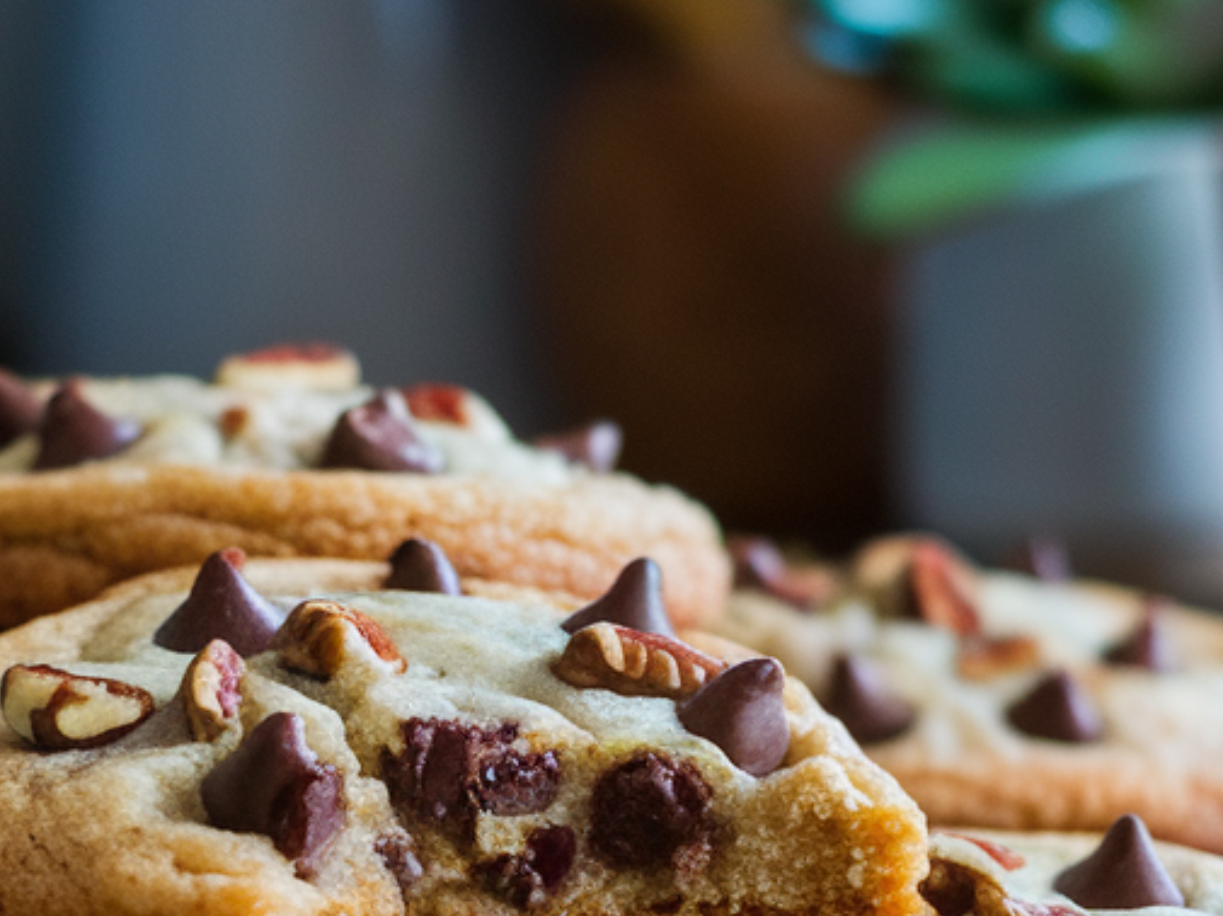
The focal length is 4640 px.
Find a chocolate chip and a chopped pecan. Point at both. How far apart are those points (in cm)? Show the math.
Chocolate chip: at (468, 769), depth ≈ 36.3 cm
Chopped pecan: at (633, 660), depth ≈ 37.4 cm
Gap across the image ≈ 1.6 cm
Depth gap = 37.4 - 36.3 = 1.1 cm
Total distance = √(gap across the image² + depth gap²) = √(1.6² + 1.1²) = 1.9 cm
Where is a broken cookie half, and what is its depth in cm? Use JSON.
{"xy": [376, 783], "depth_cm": 36.3}
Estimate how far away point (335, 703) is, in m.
0.370
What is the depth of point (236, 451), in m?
0.421
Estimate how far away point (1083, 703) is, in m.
0.446
